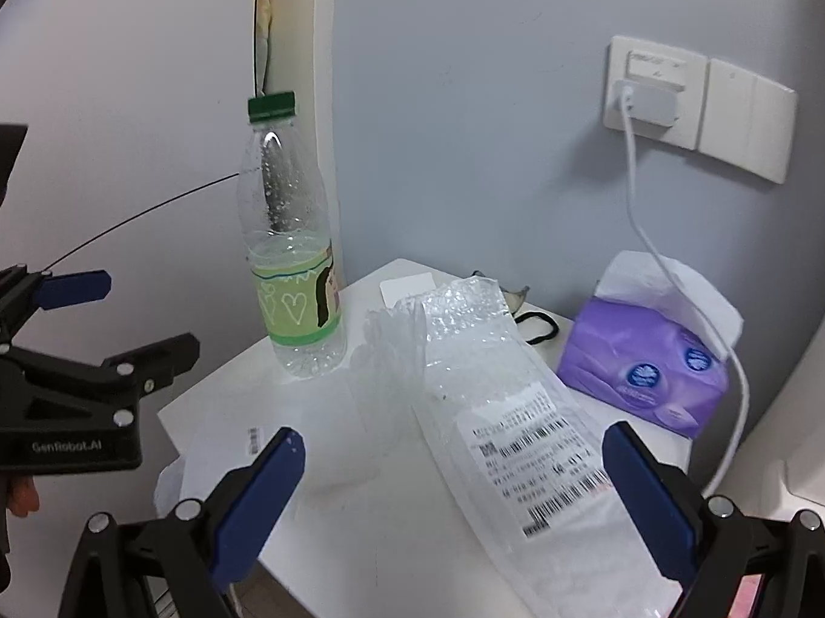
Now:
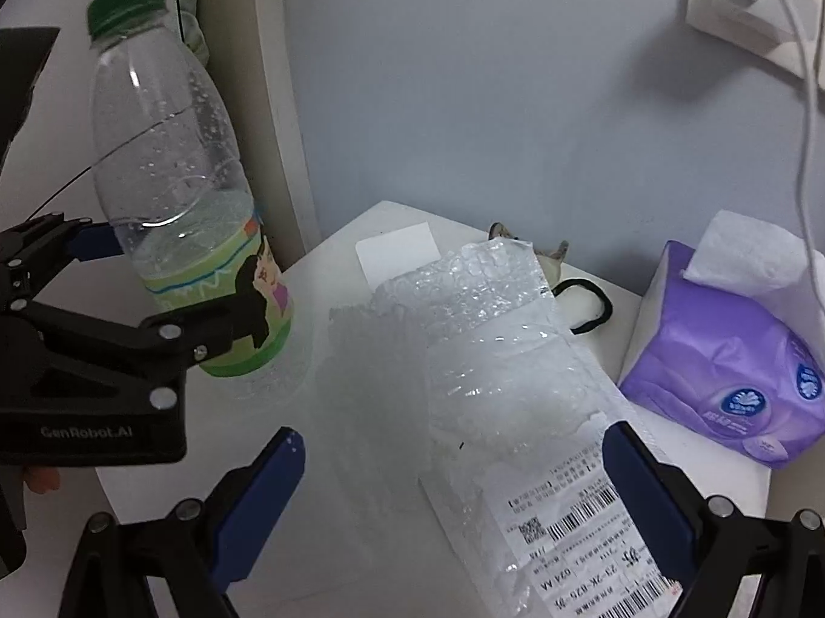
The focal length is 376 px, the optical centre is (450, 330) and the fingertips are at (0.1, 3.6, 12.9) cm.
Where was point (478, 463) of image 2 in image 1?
[454, 409]
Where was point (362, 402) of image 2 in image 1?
[381, 373]
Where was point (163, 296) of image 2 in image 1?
[269, 281]
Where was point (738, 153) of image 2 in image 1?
[644, 212]
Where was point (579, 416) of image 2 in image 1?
[523, 385]
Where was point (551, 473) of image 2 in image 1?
[503, 417]
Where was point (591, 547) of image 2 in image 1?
[529, 462]
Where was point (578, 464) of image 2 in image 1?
[522, 413]
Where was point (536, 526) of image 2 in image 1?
[491, 447]
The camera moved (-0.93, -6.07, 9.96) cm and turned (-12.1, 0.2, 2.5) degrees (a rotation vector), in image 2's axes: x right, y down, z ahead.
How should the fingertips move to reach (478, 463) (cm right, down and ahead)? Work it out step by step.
Same point in image 1: (454, 409)
Lens distortion: small
Without the rotation = (454, 409) rotated by (12.1, -0.2, -2.5) degrees = (454, 328)
Parallax in y = 328 - 463 = -135 px
Pixels from centre = 328 - 330 = -2 px
Depth = (focal length · move down - pixels from centre · move ahead) / parallax = (376 · (-6.07) - (-2) · 9.96) / (-135) = (-2282.32 - (-19.92)) / (-135) = -2262.4 / (-135) = 16.8 cm
Right of the camera ≈ 1.3 cm
Down from the camera ≈ 6.2 cm
Offset = (right, down, depth) - fingertips = (1.3, 6.2, 16.8) - (0.1, 3.6, 12.9) = (1.2, 2.6, 3.9) cm
Would closing now pinch that exact spot? no
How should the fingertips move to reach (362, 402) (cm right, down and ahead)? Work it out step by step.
Same point in image 1: (381, 373)
Lens distortion: small
Without the rotation = (381, 373) rotated by (12.1, -0.2, -2.5) degrees = (380, 296)
Parallax in y = 296 - 402 = -106 px
Pixels from centre = 296 - 330 = -34 px
Depth = (focal length · move down - pixels from centre · move ahead) / parallax = (376 · (-6.07) - (-34) · 9.96) / (-106) = (-2282.32 - (-338.64)) / (-106) = -1943.68 / (-106) = 18.3 cm
Right of the camera ≈ -4.4 cm
Down from the camera ≈ 3.7 cm
Offset = (right, down, depth) - fingertips = (-4.4, 3.7, 18.3) - (0.1, 3.6, 12.9) = (-4.5, 0.1, 5.4) cm
Would closing now pinch that exact spot? no
